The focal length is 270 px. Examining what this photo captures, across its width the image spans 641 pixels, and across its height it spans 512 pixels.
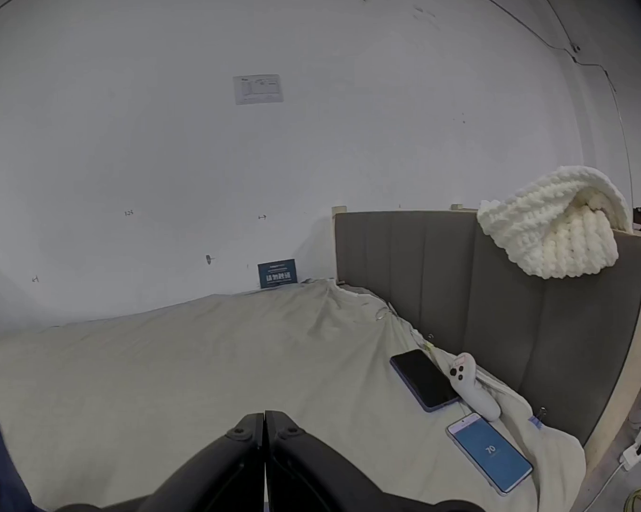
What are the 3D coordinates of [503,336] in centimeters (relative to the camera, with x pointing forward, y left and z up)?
(39.2, -32.7, -12.2)

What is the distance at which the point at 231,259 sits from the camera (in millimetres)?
1176

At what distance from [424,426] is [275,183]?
3.624 ft

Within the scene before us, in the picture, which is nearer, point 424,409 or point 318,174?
point 424,409

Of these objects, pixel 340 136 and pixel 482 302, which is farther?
pixel 340 136

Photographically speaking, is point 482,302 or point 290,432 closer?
point 290,432

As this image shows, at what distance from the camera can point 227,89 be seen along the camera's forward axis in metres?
1.07

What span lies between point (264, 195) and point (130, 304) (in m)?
0.82

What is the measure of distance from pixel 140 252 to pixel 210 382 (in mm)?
855

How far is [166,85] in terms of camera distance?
3.180 ft

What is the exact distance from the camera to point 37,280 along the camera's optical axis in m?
0.83

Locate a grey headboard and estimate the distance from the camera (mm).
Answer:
[502, 289], 398 mm

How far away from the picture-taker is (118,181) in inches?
37.70

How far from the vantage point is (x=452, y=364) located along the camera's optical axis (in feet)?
1.42

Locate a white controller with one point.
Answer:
(470, 383)

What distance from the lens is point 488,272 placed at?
0.43 metres

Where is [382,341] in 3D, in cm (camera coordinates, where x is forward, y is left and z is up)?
(59.5, -15.0, -19.3)

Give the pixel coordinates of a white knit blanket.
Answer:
(552, 234)

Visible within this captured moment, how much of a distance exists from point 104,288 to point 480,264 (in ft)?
4.65

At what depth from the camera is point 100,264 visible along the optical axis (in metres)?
0.96
